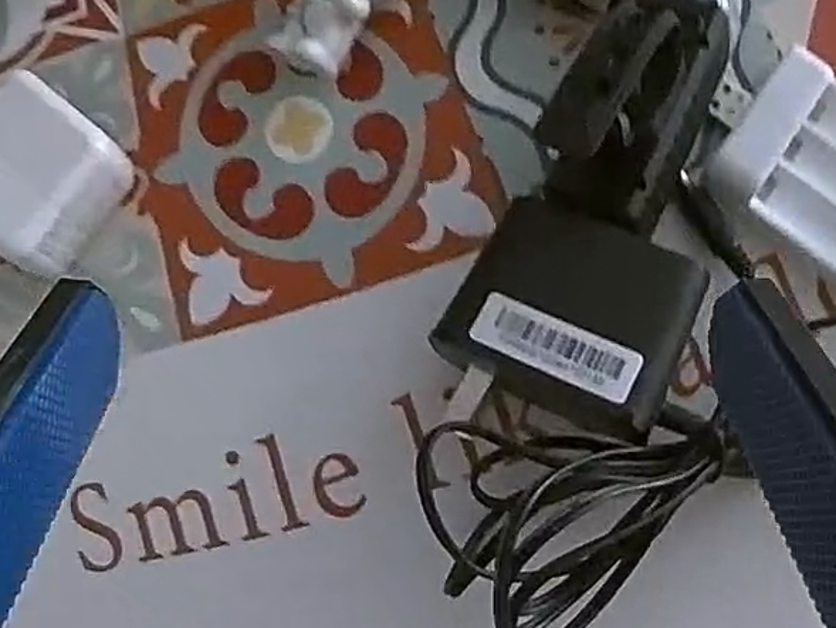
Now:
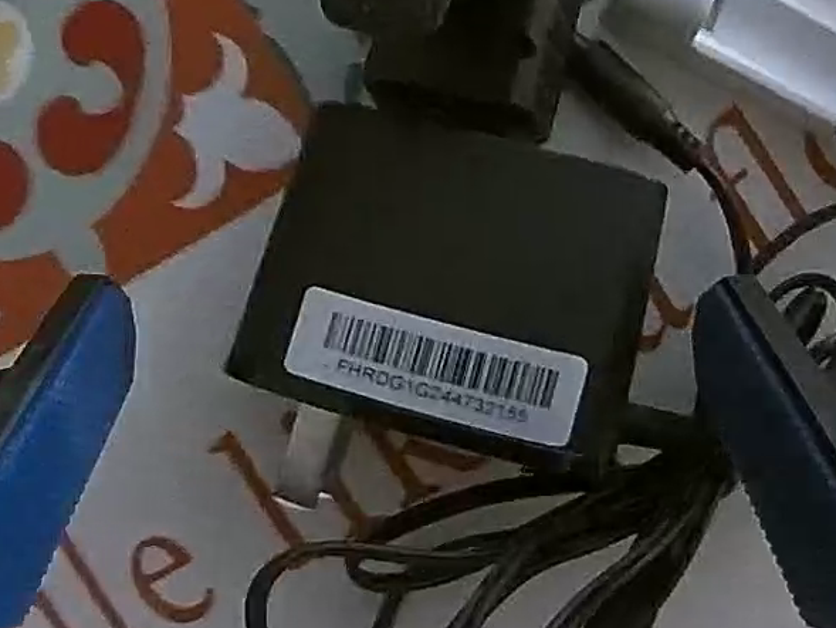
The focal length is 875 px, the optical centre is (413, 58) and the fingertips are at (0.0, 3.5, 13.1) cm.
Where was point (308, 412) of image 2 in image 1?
[471, 376]
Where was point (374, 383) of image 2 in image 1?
[519, 350]
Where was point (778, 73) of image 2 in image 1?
[804, 234]
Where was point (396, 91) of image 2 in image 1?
[561, 195]
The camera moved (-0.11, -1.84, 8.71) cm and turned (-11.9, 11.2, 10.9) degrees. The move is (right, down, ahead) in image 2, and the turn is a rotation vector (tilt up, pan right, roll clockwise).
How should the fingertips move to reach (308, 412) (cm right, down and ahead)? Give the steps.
In image 1: (471, 376)
Lens distortion: large, but it has little effect on this depth
Corrected for the turn = (471, 376) rotated by (11.9, -11.2, -10.9) degrees = (341, 183)
Shift in y = 183 - 412 = -229 px
Pixels from centre = 183 - 58 = 125 px
Depth = (focal length · move down - pixels from centre · move ahead) / shift = (875 · (-1.84) - 125 · 8.71) / (-229) = (-1610 - 1088.75) / (-229) = -2698.75 / (-229) = 11.8 cm
Right of the camera ≈ -1.5 cm
Down from the camera ≈ 5.1 cm
From the fingertips = (right, down, depth) - fingertips = (-1.5, 5.1, 11.8) - (0.0, 3.5, 13.1) = (-1.5, 1.6, -1.3) cm
Is that point where the fingertips would close? maybe
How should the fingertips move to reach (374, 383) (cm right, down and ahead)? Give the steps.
In image 1: (519, 350)
Lens distortion: small
Corrected for the turn = (519, 350) rotated by (11.9, -11.2, -10.9) degrees = (381, 150)
Shift in y = 150 - 383 = -233 px
Pixels from centre = 150 - 58 = 92 px
Depth = (focal length · move down - pixels from centre · move ahead) / shift = (875 · (-1.84) - 92 · 8.71) / (-233) = (-1610 - 801.32) / (-233) = -2411.32 / (-233) = 10.3 cm
Right of the camera ≈ -0.5 cm
Down from the camera ≈ 4.0 cm
From the fingertips = (right, down, depth) - fingertips = (-0.5, 4.0, 10.3) - (0.0, 3.5, 13.1) = (-0.5, 0.5, -2.8) cm
Is that point where the fingertips would close? maybe
